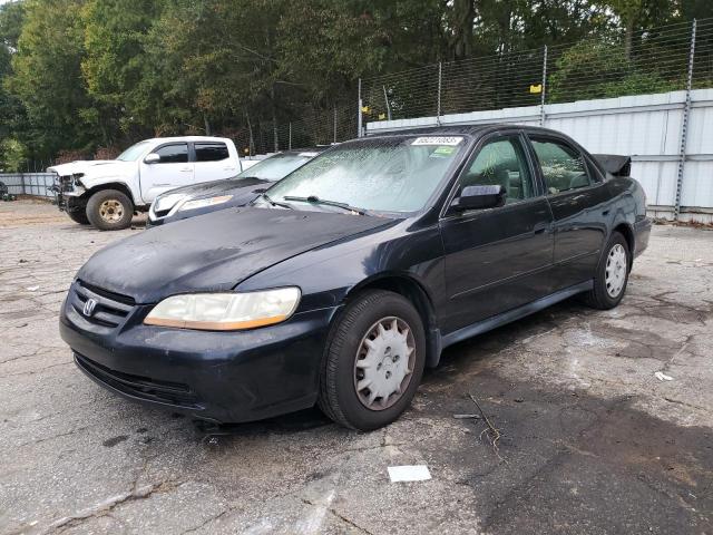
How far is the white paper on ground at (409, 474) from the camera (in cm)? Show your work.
Edges: (388, 474), (430, 473)
True span ~ 19.0 cm
Apparent span = sqrt((430 - 388)**2 + (474 - 473)**2) = 42 px
Focal length ~ 580 px
Depth = focal length * true span / apparent span = 580 * 19.0 / 42 = 262.4 cm
